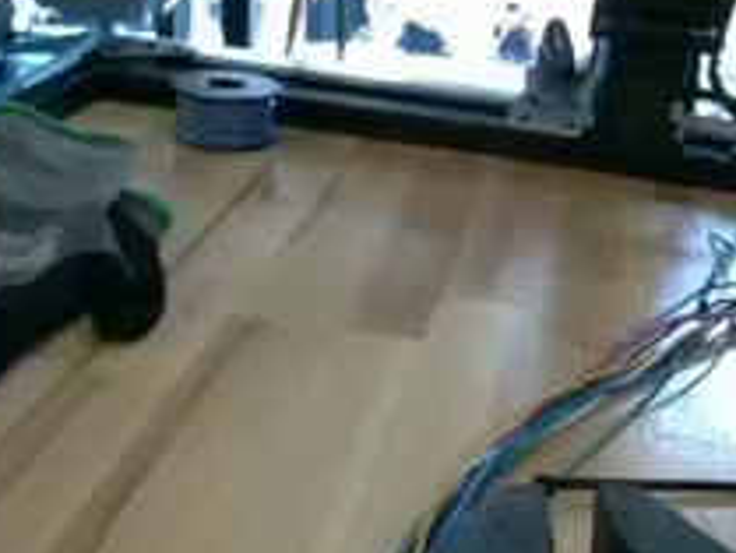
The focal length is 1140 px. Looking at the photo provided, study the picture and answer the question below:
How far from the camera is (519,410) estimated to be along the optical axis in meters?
0.467

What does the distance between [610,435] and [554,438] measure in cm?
2.4

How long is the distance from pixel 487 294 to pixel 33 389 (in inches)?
8.77

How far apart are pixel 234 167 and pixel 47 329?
244 millimetres

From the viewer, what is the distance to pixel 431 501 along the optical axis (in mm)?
408

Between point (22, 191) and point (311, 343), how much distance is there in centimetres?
17.3

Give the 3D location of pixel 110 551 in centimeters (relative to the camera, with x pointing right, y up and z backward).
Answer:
(-8.5, -9.2, -38.5)

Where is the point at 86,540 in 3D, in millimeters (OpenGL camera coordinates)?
(-94, -89, -389)

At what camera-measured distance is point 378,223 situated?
0.650 m

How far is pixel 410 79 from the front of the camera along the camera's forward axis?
0.835 metres

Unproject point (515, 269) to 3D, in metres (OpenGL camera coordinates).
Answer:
(0.079, 0.003, -0.603)

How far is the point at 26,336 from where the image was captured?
1.596 feet

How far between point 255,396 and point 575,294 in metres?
0.191

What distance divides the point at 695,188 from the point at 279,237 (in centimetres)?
29.4

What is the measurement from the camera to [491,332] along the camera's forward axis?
0.530m

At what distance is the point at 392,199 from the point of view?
0.687 metres

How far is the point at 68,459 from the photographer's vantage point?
42.9cm

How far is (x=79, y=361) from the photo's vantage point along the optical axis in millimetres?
489
